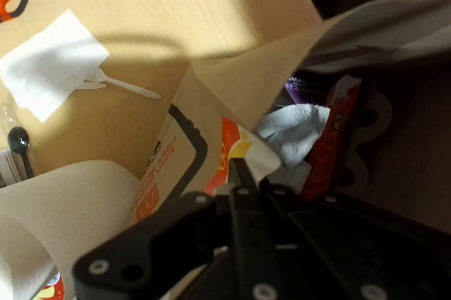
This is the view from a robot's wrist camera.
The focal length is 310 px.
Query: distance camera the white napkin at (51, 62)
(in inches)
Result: 20.4 inches
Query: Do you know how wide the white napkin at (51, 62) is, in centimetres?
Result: 11.3 centimetres
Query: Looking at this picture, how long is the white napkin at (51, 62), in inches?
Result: 6.9 inches
